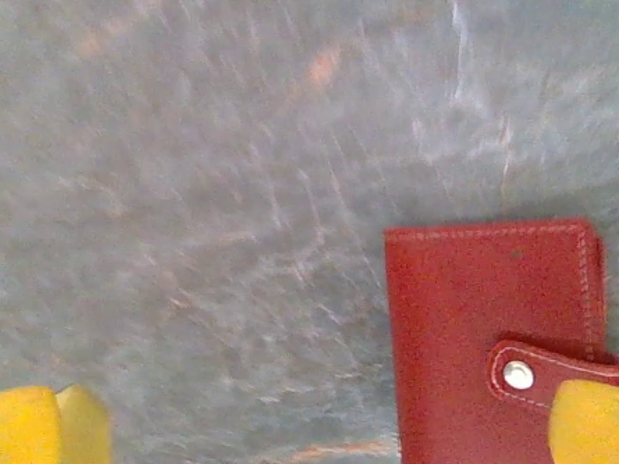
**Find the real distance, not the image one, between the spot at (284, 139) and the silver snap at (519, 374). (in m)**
approximately 0.138 metres

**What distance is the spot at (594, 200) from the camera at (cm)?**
approximately 18.6 centimetres

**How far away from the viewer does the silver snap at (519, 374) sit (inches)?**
approximately 7.4 inches

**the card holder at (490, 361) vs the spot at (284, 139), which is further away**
the spot at (284, 139)

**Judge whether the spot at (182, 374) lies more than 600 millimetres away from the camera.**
no

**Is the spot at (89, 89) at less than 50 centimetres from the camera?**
yes

